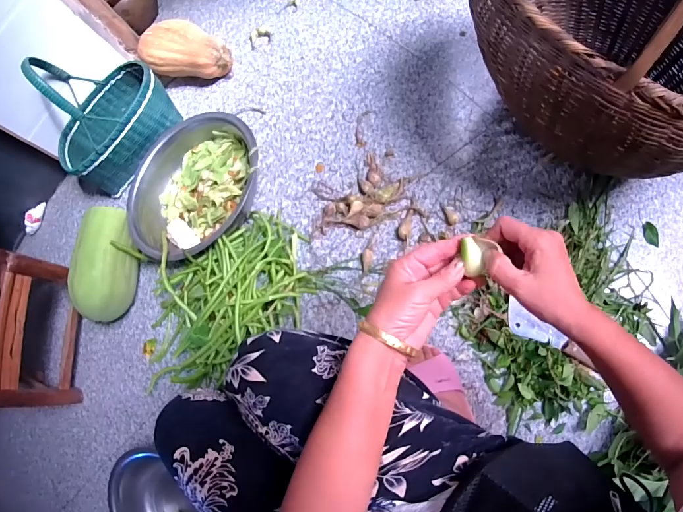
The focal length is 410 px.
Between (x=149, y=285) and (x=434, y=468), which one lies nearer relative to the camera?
(x=434, y=468)

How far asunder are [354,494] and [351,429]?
0.056 m

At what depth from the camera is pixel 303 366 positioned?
1.224 feet

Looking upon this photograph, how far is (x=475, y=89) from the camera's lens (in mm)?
783

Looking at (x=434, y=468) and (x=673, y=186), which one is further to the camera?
(x=673, y=186)

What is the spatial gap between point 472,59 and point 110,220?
0.860 meters

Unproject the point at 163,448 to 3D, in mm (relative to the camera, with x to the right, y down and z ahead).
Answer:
(-188, 189, 352)

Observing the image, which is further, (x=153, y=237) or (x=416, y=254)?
(x=153, y=237)

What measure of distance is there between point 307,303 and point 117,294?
0.424m

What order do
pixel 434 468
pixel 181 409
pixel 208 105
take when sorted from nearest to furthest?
pixel 434 468 → pixel 181 409 → pixel 208 105

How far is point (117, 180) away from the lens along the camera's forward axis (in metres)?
0.907

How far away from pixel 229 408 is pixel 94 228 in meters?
0.601

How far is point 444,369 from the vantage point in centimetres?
63.3

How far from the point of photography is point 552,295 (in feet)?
0.986

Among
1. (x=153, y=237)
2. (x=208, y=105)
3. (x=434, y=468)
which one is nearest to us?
(x=434, y=468)

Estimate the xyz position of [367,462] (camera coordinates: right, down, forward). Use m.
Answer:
(0.020, 0.173, 0.309)

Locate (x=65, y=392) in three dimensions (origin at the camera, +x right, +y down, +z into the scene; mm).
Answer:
(-712, 312, 808)

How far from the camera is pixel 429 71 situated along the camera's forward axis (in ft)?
2.685

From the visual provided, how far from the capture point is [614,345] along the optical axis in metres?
0.280

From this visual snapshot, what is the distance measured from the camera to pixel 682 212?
1.988ft

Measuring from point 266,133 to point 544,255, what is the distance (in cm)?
72.7

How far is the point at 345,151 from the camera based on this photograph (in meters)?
0.822

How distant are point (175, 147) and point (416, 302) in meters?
0.744
